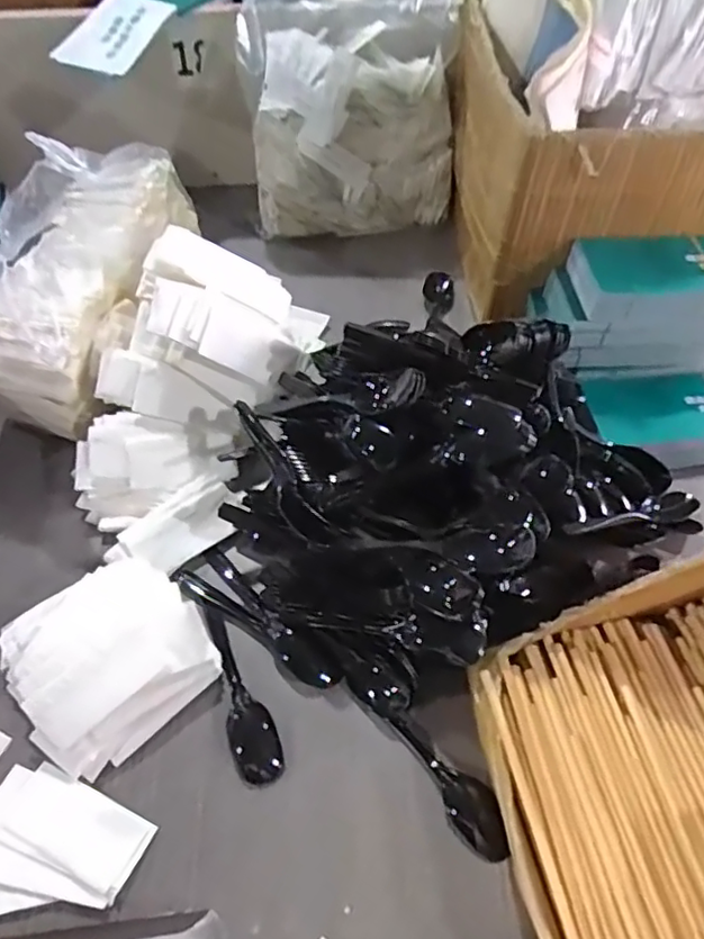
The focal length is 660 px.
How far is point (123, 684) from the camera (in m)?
0.467
